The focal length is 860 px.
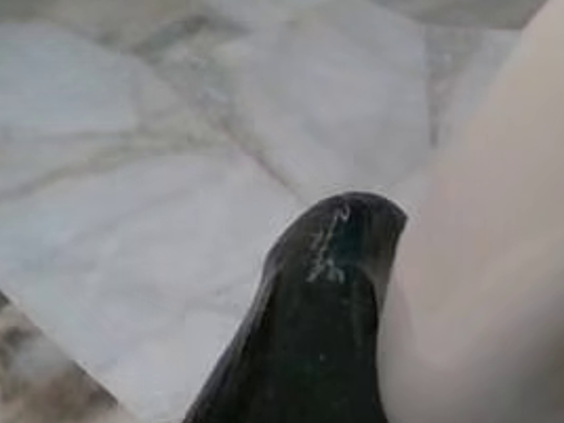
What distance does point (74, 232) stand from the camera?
1.077 meters

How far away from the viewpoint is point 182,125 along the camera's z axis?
122.5 cm

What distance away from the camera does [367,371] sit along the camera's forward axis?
0.217 ft

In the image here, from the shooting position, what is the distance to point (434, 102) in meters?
1.267

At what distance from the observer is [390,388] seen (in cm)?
6.4

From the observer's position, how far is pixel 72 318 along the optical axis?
0.986m

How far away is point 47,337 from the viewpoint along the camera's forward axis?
96.9cm
